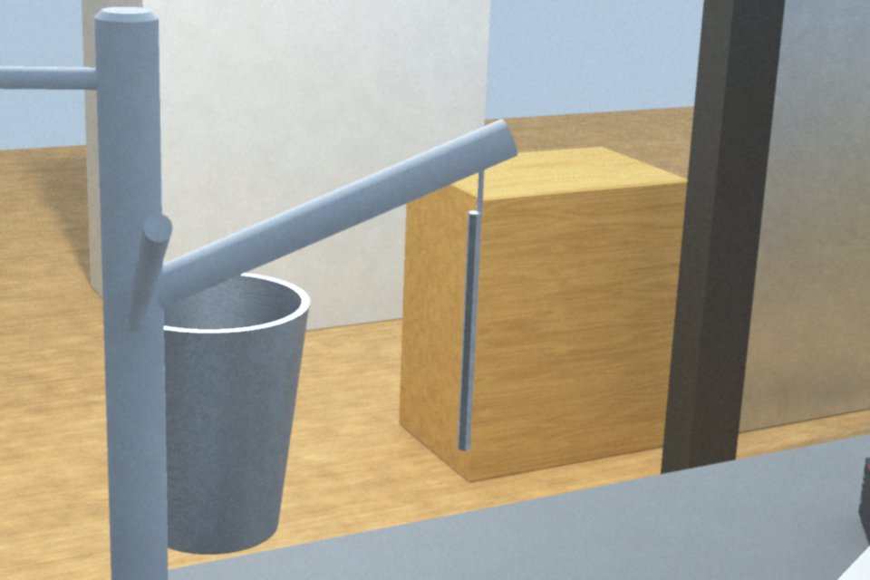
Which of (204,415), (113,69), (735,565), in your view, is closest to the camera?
(113,69)

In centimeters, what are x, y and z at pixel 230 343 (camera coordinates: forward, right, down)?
(55.4, -7.5, 1.9)

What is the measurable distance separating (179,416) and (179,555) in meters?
1.83

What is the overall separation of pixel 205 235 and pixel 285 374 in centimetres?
263.3

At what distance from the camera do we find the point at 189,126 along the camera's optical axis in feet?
10.13

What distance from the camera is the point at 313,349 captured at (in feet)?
10.63

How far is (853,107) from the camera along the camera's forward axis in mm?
2779

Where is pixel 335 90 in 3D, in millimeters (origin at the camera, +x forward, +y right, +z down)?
(3211, -211, -424)

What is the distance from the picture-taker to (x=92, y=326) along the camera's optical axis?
3325mm

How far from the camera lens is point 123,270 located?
1.400ft

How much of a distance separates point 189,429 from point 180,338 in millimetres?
38

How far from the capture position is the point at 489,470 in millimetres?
2641

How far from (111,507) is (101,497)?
2.14 metres

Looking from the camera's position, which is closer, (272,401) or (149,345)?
(149,345)

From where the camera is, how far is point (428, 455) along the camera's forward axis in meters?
2.73

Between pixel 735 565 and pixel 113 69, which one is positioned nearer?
pixel 113 69

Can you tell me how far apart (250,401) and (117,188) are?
0.17m

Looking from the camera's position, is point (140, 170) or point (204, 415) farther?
point (204, 415)

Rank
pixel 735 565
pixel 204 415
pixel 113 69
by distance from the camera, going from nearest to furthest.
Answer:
pixel 113 69
pixel 204 415
pixel 735 565

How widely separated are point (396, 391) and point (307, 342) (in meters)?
0.34

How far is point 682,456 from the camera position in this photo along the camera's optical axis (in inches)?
100.44

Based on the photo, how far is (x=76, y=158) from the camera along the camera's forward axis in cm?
485.0

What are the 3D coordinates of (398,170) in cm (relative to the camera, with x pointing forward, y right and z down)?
(44.1, -1.1, -3.5)
